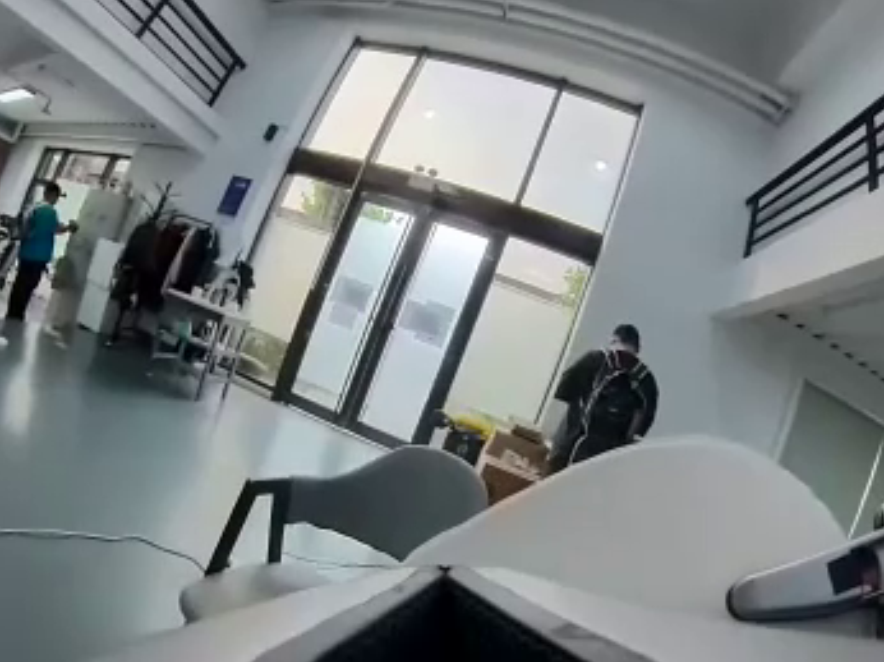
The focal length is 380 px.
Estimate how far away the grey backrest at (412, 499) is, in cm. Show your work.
Actual size: about 36.5 cm
Opposite edges: (319, 526), (478, 480)
Apparent size = sqrt((478 - 319)^2 + (526 - 480)^2) = 166 px
Distance = focal length * actual size / apparent size = 380 * 36.5 / 166 = 83.6 cm
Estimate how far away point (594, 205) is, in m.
3.391
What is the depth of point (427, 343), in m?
3.636
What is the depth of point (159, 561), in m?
1.055
